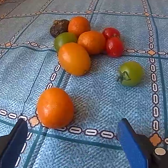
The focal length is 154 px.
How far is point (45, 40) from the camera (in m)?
0.264
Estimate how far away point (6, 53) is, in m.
0.257
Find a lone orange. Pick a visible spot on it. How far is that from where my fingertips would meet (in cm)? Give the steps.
Where the fingertips would meet: pixel (72, 124), depth ≈ 12.9 cm
Lone orange: pixel (55, 107), depth ≈ 13.7 cm
Ahead = object depth - fingertip depth = 13.7 - 12.9 = 0.8 cm
Right of the fingertips ≈ -1.6 cm
Down from the fingertips ≈ -1.3 cm
Straight-line distance = sqrt(ahead^2 + right^2 + down^2) = sqrt(0.8^2 + (-1.6)^2 + (-1.3)^2) = 2.2 cm
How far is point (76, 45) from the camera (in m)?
0.185
